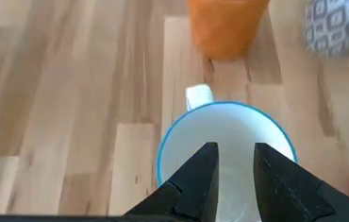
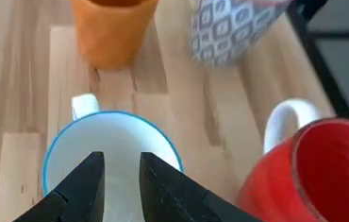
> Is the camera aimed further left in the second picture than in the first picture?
No
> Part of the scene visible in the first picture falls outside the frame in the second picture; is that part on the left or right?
Left
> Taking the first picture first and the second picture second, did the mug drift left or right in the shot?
Left
